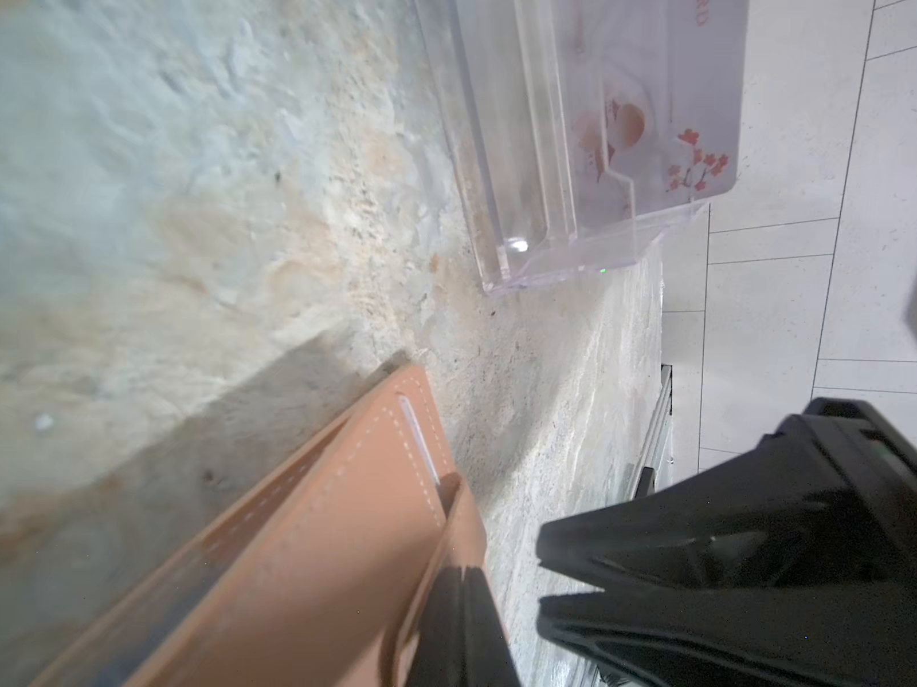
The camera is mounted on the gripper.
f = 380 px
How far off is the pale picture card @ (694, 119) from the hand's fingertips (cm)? about 15.0cm
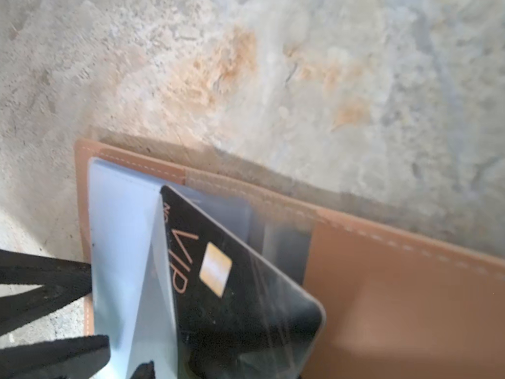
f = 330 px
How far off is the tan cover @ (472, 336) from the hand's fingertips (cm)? about 6.4cm
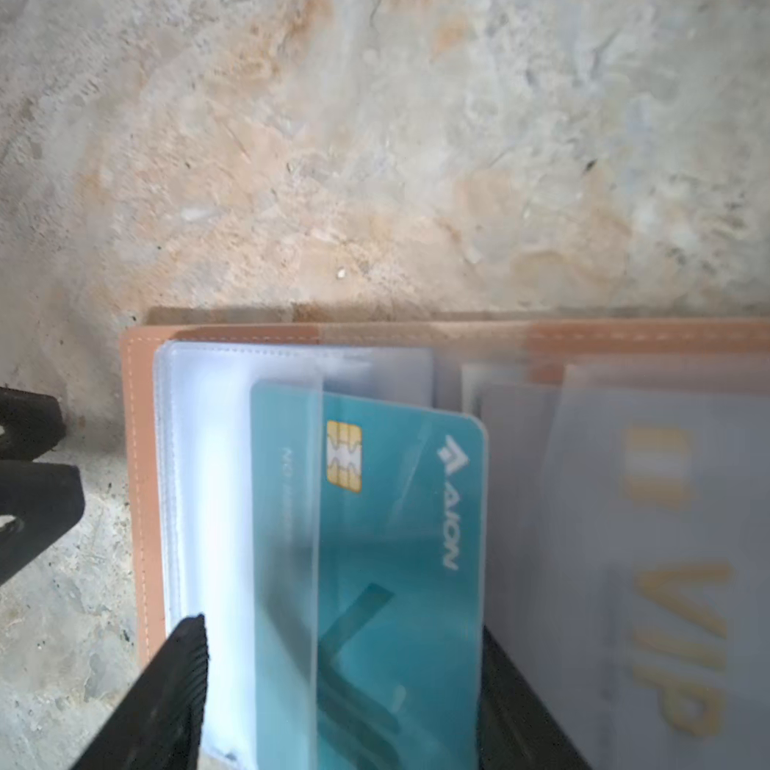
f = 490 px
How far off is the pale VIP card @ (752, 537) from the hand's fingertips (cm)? about 7.1cm
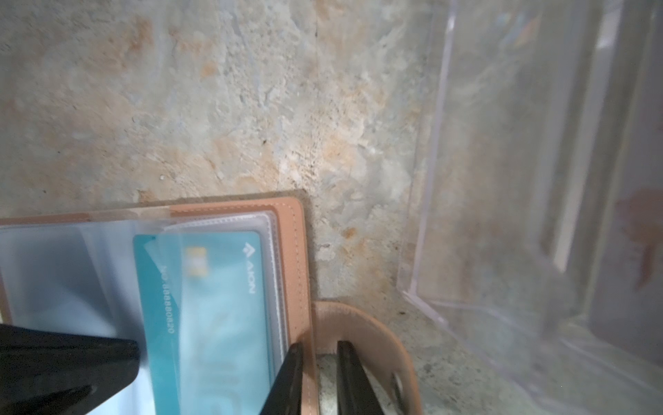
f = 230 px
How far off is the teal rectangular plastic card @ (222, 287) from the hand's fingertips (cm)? about 4.9cm
